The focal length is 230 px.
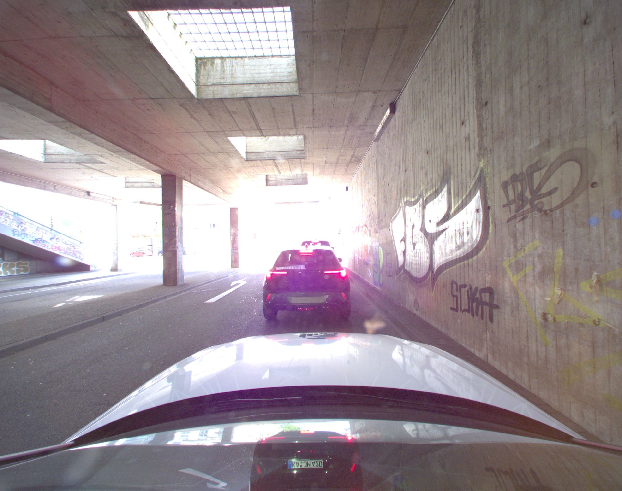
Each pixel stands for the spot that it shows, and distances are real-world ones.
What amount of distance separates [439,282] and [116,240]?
63.6 ft

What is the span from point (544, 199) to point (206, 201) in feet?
58.0

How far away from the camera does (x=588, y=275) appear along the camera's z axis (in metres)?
1.75

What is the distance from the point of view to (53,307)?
238 inches

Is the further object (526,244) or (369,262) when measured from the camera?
(369,262)

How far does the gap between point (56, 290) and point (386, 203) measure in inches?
492

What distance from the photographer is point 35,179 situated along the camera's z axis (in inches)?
437

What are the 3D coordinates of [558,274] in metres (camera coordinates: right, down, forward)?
(2.04, 0.25, 1.96)

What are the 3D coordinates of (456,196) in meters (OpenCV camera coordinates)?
(2.03, -0.67, 3.33)

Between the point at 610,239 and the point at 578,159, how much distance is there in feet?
2.09

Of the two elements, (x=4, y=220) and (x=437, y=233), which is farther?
(x=4, y=220)

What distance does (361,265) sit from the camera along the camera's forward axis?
10113mm

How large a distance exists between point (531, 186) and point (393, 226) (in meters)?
3.75

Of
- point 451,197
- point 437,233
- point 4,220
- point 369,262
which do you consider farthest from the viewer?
point 4,220

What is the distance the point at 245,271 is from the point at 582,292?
14.1 m

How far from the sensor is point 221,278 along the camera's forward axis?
10.9m

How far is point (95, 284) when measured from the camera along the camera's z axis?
10.3 meters

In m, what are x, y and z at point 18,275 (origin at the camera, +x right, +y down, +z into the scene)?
(-16.41, 1.73, 12.84)

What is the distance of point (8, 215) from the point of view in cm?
1148

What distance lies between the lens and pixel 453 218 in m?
3.39

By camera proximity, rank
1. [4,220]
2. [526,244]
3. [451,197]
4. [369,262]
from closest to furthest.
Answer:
1. [526,244]
2. [451,197]
3. [369,262]
4. [4,220]

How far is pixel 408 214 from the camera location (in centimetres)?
508
